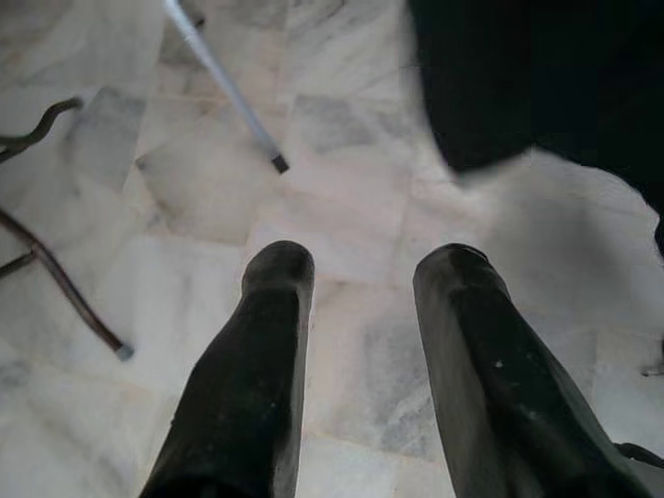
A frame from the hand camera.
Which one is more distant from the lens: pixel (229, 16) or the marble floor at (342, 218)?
Pixel (229, 16).

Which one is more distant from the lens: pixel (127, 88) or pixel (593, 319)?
Pixel (127, 88).

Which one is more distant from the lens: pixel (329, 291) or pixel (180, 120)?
Pixel (180, 120).

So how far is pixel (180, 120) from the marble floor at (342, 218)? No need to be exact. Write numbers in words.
Forty-three centimetres.

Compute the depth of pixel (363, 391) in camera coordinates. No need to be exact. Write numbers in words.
Sixty-six centimetres.

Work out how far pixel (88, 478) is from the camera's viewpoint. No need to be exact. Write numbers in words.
Seventy-four centimetres.

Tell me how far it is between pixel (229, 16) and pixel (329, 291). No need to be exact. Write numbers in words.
Sixty-eight centimetres.

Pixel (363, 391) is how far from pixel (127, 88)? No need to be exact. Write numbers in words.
Eighty-three centimetres.

